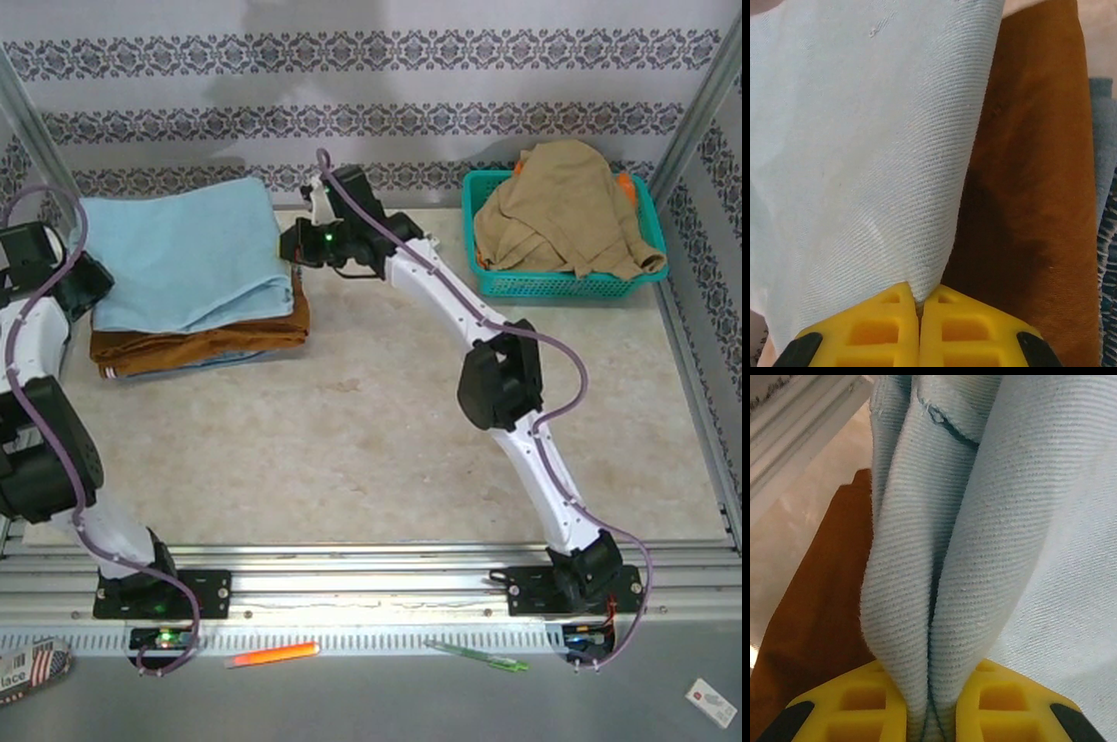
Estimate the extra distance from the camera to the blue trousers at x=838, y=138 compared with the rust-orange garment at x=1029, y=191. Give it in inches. ~1.5 inches
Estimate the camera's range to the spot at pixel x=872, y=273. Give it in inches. ~3.7 inches
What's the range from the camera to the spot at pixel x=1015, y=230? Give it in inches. ~5.9 inches
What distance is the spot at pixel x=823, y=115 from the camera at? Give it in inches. ~7.9 inches
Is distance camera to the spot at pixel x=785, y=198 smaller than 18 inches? yes
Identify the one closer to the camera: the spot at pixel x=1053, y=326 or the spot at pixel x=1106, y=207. the spot at pixel x=1053, y=326
